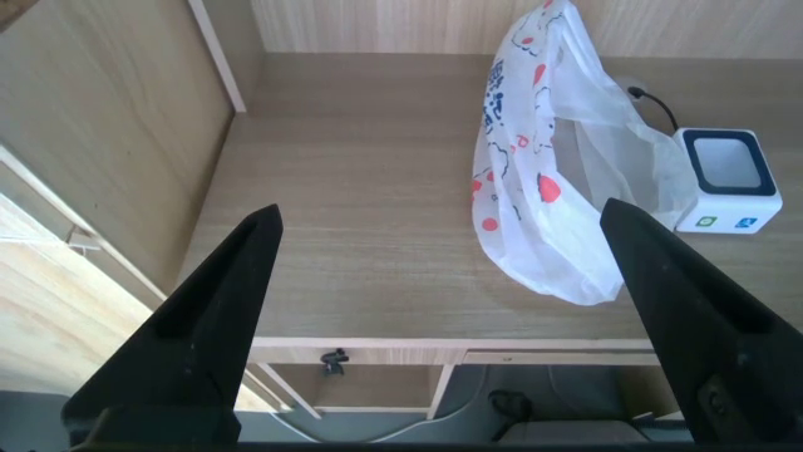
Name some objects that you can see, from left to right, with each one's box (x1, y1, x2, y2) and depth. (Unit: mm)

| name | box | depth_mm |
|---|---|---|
| white plastic bag | [472, 0, 696, 305] | 551 |
| black cable | [488, 389, 533, 442] | 1053 |
| white electronic device | [674, 128, 782, 234] | 449 |

